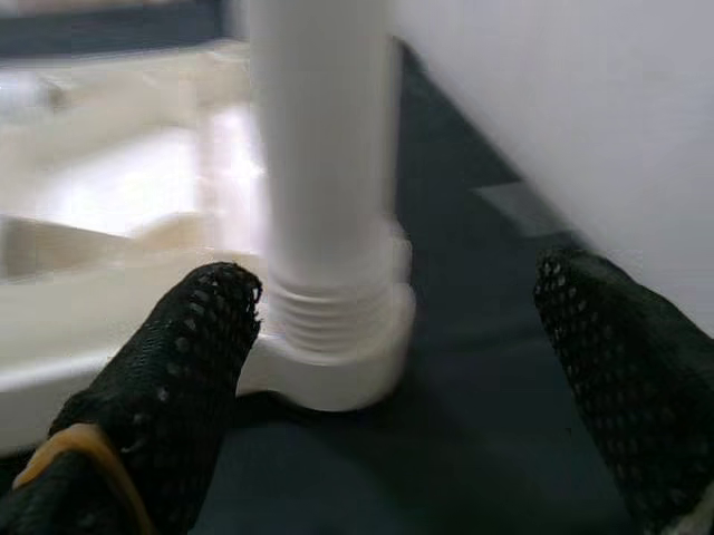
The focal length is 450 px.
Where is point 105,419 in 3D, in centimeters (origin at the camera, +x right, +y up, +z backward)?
(-3.1, -1.9, -5.5)

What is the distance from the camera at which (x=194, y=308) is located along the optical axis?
0.248 ft

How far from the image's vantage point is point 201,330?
0.074 m

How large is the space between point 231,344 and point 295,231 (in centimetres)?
5.9

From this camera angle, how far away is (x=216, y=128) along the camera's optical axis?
0.319 meters

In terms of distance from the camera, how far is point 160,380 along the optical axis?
0.061 meters

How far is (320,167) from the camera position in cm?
12.1

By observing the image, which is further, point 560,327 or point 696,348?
point 560,327

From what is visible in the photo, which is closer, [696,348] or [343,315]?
[696,348]

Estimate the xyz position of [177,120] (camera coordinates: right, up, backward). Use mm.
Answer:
(-128, 101, -315)

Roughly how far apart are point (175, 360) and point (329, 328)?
8.8 cm

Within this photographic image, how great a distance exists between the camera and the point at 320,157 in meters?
0.119

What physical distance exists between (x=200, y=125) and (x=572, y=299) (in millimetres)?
299

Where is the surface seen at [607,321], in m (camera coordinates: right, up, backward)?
(0.042, -0.010, -0.075)

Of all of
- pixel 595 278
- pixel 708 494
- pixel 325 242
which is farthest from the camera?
pixel 325 242

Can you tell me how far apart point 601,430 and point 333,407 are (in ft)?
0.372

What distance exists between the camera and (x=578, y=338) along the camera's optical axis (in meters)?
0.082

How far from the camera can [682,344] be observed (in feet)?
0.212

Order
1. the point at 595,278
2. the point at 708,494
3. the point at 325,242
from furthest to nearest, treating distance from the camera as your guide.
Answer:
the point at 325,242 > the point at 595,278 > the point at 708,494

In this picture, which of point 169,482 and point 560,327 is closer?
point 169,482

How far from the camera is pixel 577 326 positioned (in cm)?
8.2

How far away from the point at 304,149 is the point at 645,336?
87 millimetres
